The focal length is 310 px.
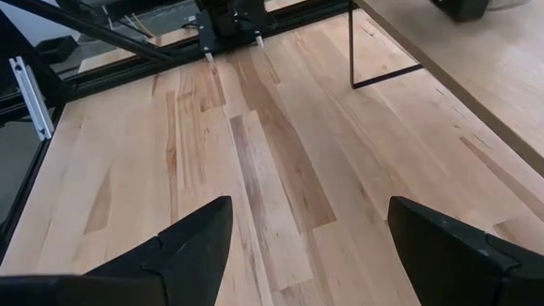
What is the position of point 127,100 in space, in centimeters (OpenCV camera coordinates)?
(-27.9, -10.1, 60.2)

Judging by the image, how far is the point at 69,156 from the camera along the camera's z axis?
0.52m

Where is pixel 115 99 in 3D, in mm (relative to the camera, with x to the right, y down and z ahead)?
(-311, -107, 618)

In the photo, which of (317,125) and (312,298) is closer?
(312,298)

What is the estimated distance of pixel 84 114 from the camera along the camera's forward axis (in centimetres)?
60.5

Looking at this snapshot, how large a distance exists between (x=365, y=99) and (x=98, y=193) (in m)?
0.41

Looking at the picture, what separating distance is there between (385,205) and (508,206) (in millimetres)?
120

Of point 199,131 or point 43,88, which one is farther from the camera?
point 43,88

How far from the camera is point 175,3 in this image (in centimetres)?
94.0

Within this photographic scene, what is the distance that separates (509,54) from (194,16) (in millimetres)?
771

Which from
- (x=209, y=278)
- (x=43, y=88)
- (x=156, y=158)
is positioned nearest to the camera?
(x=209, y=278)

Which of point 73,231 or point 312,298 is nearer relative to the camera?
point 312,298

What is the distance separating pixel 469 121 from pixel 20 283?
0.45 metres

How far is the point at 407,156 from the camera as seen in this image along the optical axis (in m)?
0.37

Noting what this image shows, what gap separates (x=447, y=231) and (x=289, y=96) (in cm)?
44.0

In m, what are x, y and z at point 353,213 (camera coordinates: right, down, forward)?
(0.090, 0.067, 0.331)

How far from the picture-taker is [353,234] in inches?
12.41

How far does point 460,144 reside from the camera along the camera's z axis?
359mm

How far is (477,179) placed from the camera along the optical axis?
323mm

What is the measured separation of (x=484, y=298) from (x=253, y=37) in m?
0.64

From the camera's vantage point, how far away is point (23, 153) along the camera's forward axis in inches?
22.11

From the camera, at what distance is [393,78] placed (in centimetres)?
47.1

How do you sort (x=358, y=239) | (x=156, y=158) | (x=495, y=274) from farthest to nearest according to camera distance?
1. (x=156, y=158)
2. (x=358, y=239)
3. (x=495, y=274)
